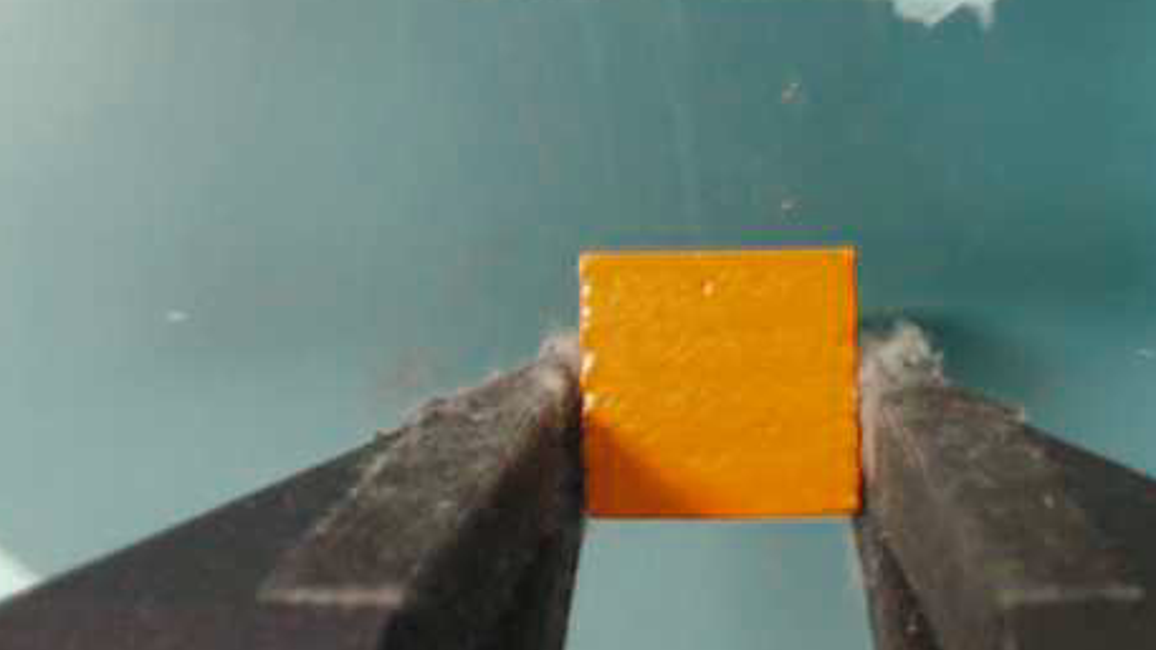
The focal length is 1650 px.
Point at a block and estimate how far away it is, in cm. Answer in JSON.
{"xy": [722, 355], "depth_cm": 15.2}
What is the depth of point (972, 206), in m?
0.197
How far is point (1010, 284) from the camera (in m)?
0.198
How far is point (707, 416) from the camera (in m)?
0.151
